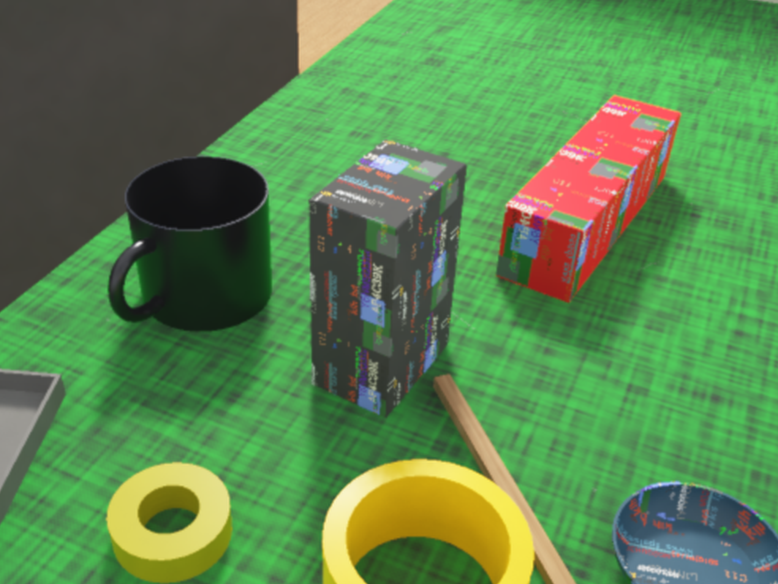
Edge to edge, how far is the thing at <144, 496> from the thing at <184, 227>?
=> about 5 inches
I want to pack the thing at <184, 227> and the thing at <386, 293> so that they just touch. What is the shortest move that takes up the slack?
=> about 3 inches
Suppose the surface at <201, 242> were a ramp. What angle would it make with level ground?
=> about 90°
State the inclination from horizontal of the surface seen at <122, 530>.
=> about 1°
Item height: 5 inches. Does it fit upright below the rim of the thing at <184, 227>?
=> no
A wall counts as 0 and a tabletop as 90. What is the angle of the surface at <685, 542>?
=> about 90°
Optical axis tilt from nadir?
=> about 53°
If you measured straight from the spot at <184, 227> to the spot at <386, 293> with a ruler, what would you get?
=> about 9 inches
